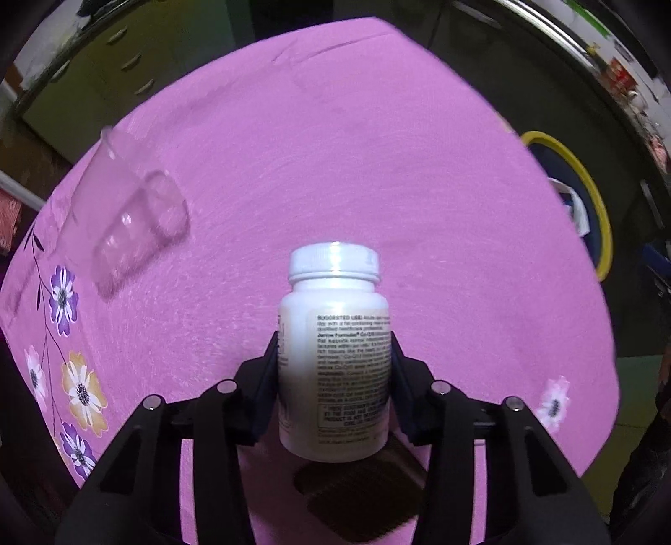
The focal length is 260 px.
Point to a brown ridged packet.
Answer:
[361,491]

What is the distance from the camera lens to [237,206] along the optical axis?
0.145m

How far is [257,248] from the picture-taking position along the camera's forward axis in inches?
5.56

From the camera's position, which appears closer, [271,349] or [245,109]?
[271,349]

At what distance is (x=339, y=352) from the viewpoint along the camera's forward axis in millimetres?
82

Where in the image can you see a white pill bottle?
(336,294)

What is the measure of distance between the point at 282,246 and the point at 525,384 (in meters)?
0.184

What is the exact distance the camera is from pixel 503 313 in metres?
0.139

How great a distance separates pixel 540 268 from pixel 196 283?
23.4 cm

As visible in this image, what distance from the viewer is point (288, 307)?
92 millimetres

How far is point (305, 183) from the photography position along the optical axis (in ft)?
0.490

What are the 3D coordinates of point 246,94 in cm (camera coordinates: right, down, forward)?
(-6.8, -14.2, 15.8)

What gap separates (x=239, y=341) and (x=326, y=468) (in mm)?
84

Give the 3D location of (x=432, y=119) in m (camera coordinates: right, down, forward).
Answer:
(0.078, -0.123, 0.165)

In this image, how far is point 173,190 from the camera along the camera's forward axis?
146mm

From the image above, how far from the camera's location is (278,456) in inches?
4.64

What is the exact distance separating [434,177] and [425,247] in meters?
0.051

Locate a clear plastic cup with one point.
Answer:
(130, 218)

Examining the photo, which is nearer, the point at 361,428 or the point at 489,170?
the point at 361,428

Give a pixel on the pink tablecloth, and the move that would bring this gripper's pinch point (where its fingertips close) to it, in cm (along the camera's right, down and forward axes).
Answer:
(336,147), offset (0.2, -11.9, 2.5)

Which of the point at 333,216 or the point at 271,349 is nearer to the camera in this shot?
the point at 271,349
